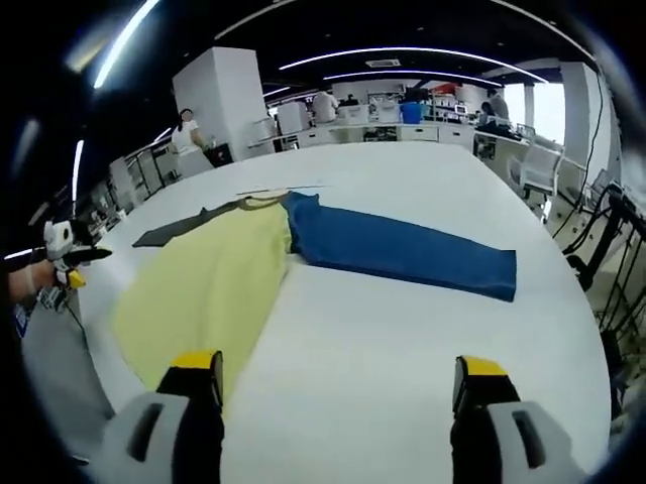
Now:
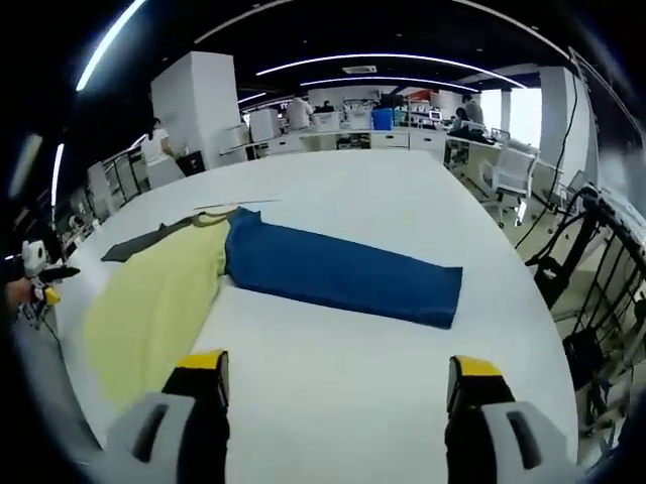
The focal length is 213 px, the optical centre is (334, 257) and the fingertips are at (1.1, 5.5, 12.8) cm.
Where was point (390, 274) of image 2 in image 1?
[455, 254]
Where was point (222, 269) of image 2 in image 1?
[288, 248]
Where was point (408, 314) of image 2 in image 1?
[474, 287]
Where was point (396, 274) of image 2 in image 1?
[460, 254]
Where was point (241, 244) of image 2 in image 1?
[305, 224]
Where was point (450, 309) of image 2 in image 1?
[511, 284]
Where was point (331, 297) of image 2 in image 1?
[405, 273]
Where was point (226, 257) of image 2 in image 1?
[292, 236]
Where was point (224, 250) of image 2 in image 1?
[289, 229]
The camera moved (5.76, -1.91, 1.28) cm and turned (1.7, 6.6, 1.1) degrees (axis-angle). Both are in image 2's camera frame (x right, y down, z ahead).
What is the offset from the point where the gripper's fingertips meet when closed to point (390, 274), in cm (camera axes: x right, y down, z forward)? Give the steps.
In image 1: (455, 254)
Lens distortion: too large to triangulate
Depth by eye ≈ 23.3 cm
Right of the camera ≈ 6.2 cm
Down from the camera ≈ 2.0 cm
From the fingertips = (right, down, depth) − fingertips = (6.2, 2.0, 23.3) − (1.1, 5.5, 12.8) = (5.1, -3.5, 10.5) cm
Between the fingers? no
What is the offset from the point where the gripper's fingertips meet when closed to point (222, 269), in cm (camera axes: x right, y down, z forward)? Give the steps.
In image 1: (288, 248)
Lens distortion: too large to triangulate
Depth by eye ≈ 25.6 cm
Right of the camera ≈ -15.0 cm
Down from the camera ≈ 1.7 cm
From the fingertips = (right, down, depth) − fingertips = (-15.0, 1.7, 25.6) − (1.1, 5.5, 12.8) = (-16.1, -3.8, 12.8) cm
Between the fingers? no
